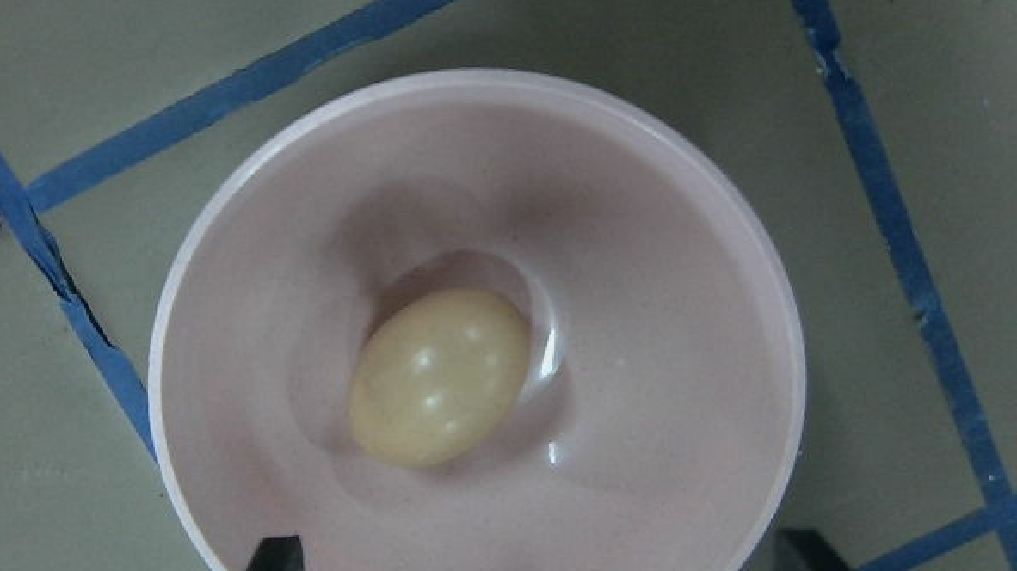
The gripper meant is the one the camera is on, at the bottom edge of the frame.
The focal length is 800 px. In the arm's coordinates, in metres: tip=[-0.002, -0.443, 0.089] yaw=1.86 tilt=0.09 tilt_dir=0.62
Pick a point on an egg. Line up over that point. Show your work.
Egg: pixel (441, 370)
Spot straight below the gripper: (503, 404)
Gap right in the image ≈ -0.018 m
Gap up in the image ≈ 0.020 m
Image right, in the arm's axes = (cos(yaw), sin(yaw)) = (cos(1.86), sin(1.86)) = (-0.285, 0.958)
Image up, in the arm's axes = (-sin(yaw), cos(yaw)) = (-0.958, -0.285)
Move = gap right × image right + gap up × image up = -0.018 × (-0.285, 0.958) + 0.020 × (-0.958, -0.285) = (-0.014, -0.023) m
Goal = tip + move = (-0.002, -0.443) + (-0.014, -0.023) = (-0.016, -0.466) m
Length of the move = √((-0.014)² + (-0.023)²) = 0.027 m
Lined up already (within 0.02 m)? 0.027 ≥ 0.02, so no
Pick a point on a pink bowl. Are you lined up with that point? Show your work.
Pink bowl: pixel (560, 547)
Spot straight below the gripper: (503, 404)
Gap right in the image ≈ 0.014 m
Gap up in the image ≈ -0.032 m
Image right, in the arm's axes = (cos(yaw), sin(yaw)) = (cos(1.86), sin(1.86)) = (-0.285, 0.958)
Image up, in the arm's axes = (-sin(yaw), cos(yaw)) = (-0.958, -0.285)
Move = gap right × image right + gap up × image up = 0.014 × (-0.285, 0.958) + (-0.032) × (-0.958, -0.285) = (0.027, 0.023) m
Goal = tip + move = (-0.002, -0.443) + (0.027, 0.023) = (0.025, -0.420) m
Length of the move = √(0.027² + 0.023²) = 0.035 m
Lined up (within 0.02 m)? 0.035 ≥ 0.02, so no
